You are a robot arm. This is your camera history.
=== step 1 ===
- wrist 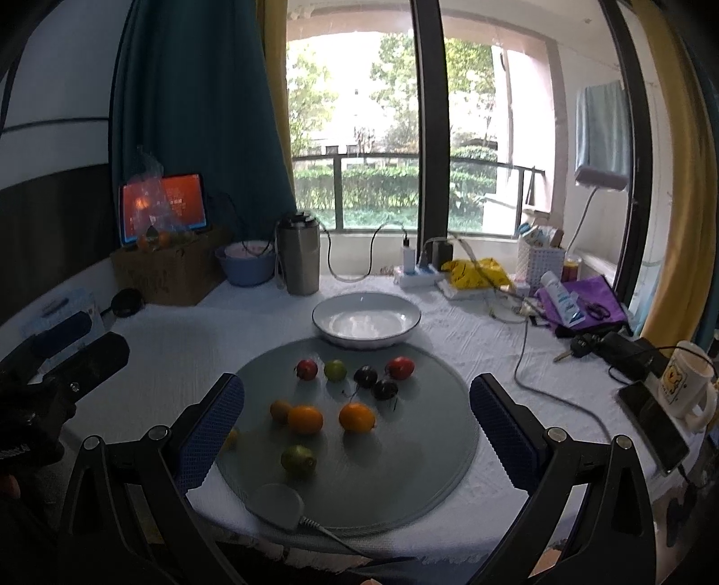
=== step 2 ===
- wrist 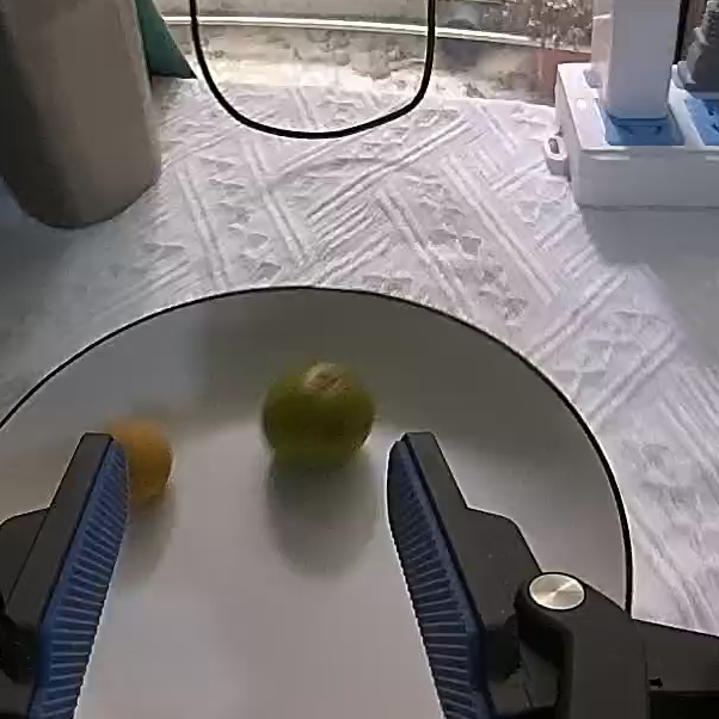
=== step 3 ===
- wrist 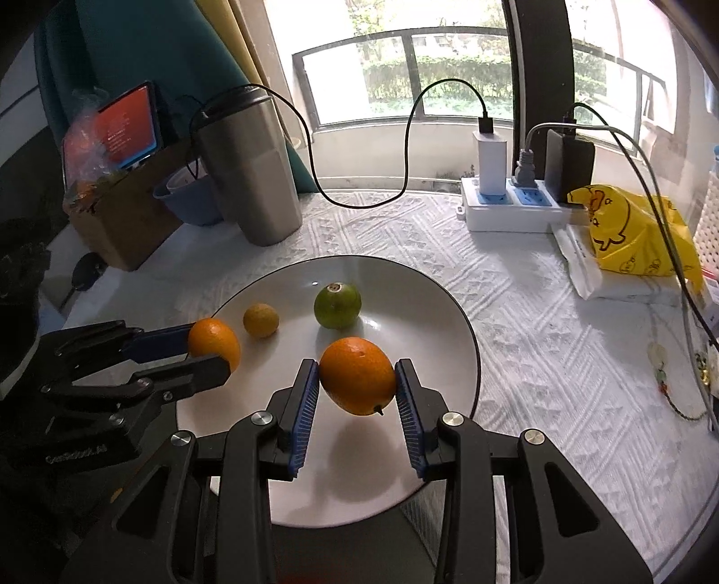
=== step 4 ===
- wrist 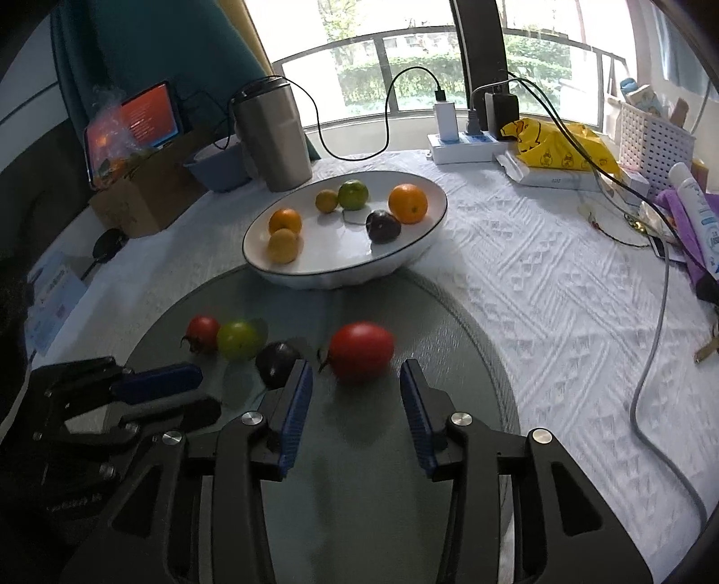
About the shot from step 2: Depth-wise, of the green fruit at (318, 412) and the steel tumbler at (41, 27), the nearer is the green fruit.
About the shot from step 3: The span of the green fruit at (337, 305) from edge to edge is 30 mm.
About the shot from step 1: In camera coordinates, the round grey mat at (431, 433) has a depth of 262 mm.
